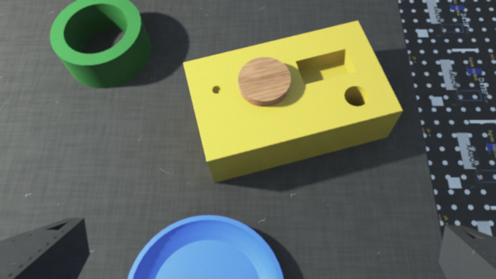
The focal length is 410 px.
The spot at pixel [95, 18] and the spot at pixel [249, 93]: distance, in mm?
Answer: ~249 mm
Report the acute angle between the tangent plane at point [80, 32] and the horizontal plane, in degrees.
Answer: ~90 degrees
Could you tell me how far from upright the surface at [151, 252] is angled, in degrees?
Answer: ~45 degrees
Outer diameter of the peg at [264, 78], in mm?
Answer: ~54 mm
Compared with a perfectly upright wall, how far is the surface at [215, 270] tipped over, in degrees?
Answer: ~90 degrees
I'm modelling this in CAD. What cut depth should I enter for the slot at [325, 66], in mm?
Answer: ~21 mm
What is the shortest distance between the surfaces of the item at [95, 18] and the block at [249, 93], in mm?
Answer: ~74 mm
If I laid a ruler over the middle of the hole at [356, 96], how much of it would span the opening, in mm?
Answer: ~24 mm
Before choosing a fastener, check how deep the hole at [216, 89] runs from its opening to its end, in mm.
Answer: ~5 mm
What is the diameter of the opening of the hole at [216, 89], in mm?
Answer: ~10 mm
